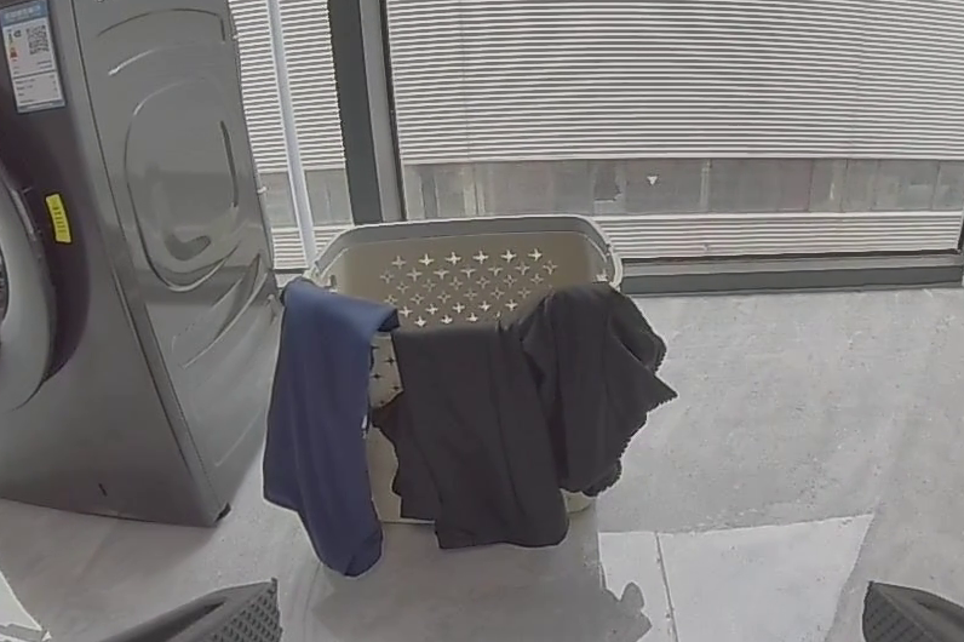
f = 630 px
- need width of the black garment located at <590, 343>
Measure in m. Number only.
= 0.132
